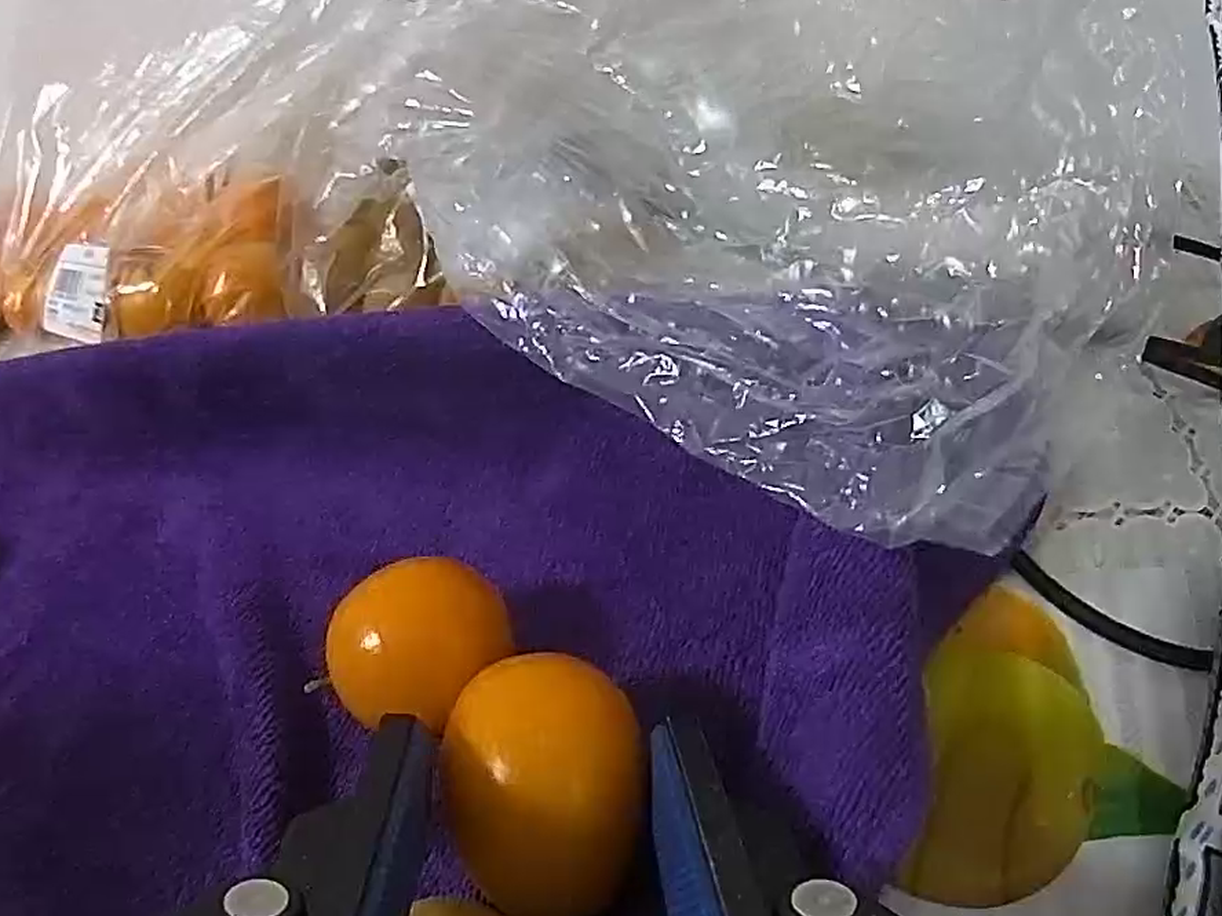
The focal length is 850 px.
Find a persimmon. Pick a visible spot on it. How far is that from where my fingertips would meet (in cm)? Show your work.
Where the fingertips would meet: pixel (544, 760), depth ≈ 12.9 cm
Persimmon: pixel (411, 634), depth ≈ 13.7 cm
Forward = object depth − fingertip depth = 13.7 − 12.9 = 0.8 cm
Right of the fingertips ≈ -2.2 cm
Down from the fingertips ≈ -1.9 cm
Distance = √(forward² + right² + down²) = √(0.8² + (-2.2)² + (-1.9)²) = 3.0 cm
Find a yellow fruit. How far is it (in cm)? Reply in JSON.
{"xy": [1016, 740], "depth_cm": 13.1}
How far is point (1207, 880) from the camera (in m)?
0.088
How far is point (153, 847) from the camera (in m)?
0.148
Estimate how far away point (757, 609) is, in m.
0.140
